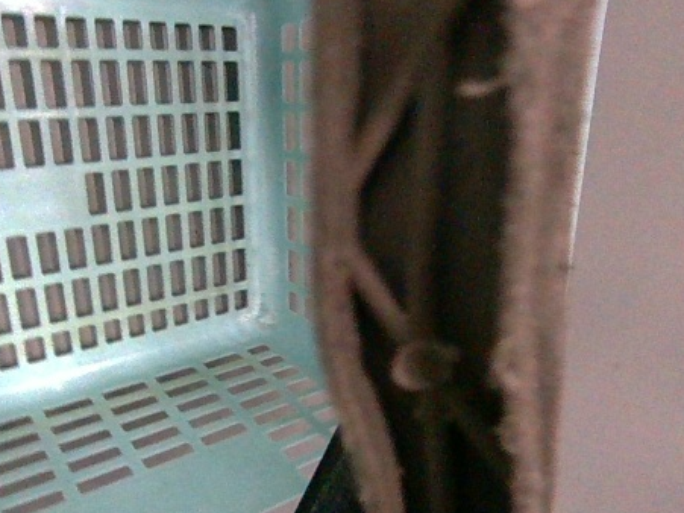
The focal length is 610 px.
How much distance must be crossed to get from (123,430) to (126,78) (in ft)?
0.598

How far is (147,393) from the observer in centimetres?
33.6

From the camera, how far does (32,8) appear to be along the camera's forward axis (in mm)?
280

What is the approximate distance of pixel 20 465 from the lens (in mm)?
283

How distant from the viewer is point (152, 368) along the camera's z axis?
347mm

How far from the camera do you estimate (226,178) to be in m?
0.355

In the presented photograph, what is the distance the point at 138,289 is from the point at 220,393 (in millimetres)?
75

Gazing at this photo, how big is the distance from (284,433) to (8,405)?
0.469ft

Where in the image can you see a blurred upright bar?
(428,296)

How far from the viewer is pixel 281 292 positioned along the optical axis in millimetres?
379

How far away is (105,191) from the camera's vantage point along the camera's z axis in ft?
1.043

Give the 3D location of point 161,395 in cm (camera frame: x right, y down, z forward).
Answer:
(-10.2, 7.8, 33.6)

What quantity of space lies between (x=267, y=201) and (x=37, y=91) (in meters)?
0.134

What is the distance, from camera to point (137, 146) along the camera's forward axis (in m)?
0.323

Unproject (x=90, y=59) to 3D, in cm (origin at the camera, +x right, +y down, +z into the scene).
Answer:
(-12.4, -9.7, 30.0)
